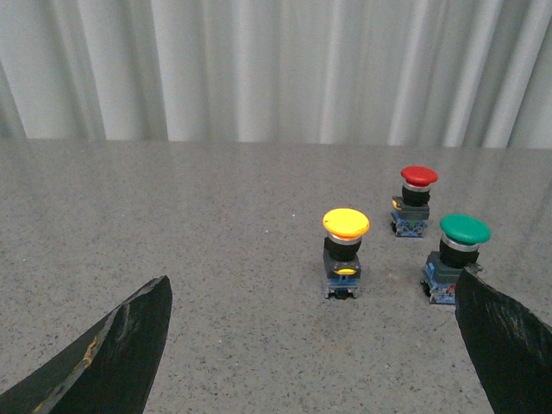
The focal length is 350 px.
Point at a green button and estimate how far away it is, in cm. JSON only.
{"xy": [464, 228], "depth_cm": 26.9}
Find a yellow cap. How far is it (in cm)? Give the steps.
Location: (346, 223)
Opposite edges: (323, 223), (369, 223)
Size in the image = 369 - 323 = 46 px
Physical size: about 3.8 cm
Distance = focal length * physical size / size in the image = 350 * 3.8 / 46 = 28.9 cm
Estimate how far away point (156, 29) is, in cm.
59.7
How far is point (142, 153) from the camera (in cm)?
64.5
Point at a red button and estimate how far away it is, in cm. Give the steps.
Location: (418, 176)
Opposite edges: (402, 176), (437, 176)
Size in the image = 437 - 402 = 35 px
Physical size: about 3.7 cm
Distance = focal length * physical size / size in the image = 350 * 3.7 / 35 = 37.0 cm
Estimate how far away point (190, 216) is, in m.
0.438
